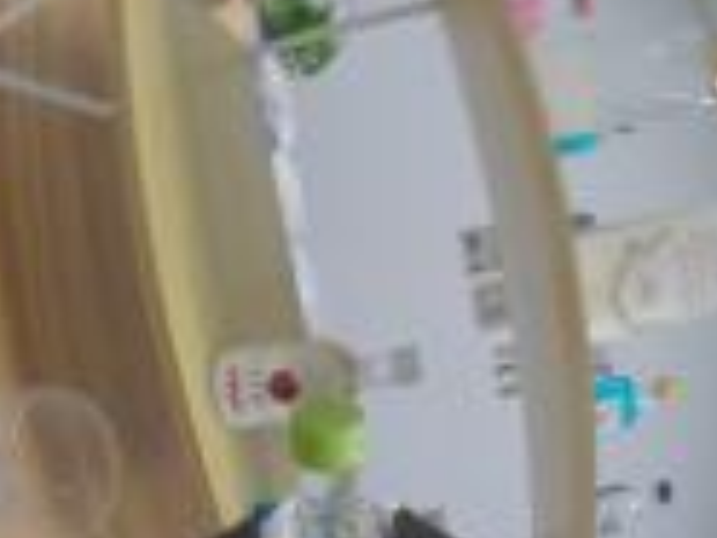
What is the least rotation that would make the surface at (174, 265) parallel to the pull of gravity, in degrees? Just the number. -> 90
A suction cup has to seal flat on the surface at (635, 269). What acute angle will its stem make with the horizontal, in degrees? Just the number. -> 1
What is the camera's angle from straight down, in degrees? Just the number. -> 79
